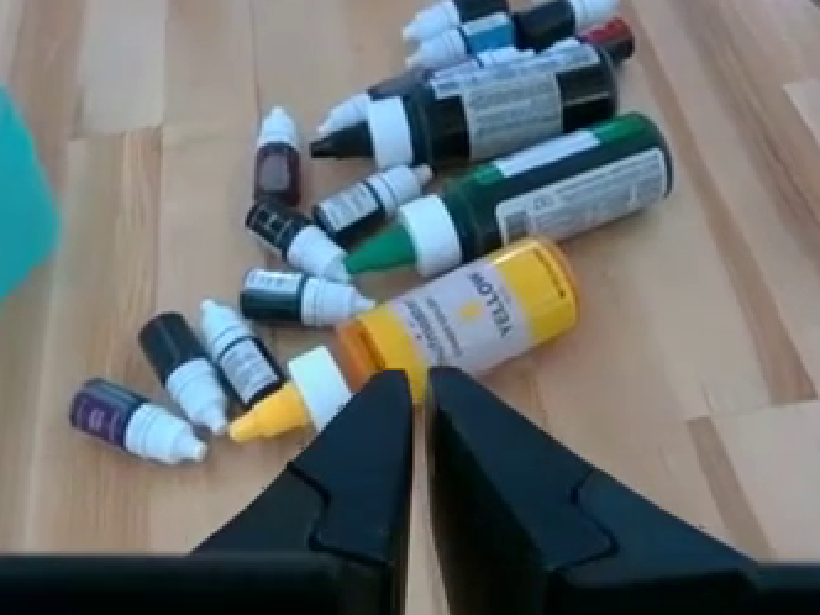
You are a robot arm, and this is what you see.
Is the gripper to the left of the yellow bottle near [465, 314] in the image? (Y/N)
Y
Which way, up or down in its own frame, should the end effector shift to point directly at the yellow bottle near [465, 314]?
For pointing at the yellow bottle near [465, 314], the required vertical shift in the gripper frame is down.
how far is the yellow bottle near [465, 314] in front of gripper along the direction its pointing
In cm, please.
Along where the gripper points, the separation between its tips and the yellow bottle near [465, 314] is 13.6 cm.
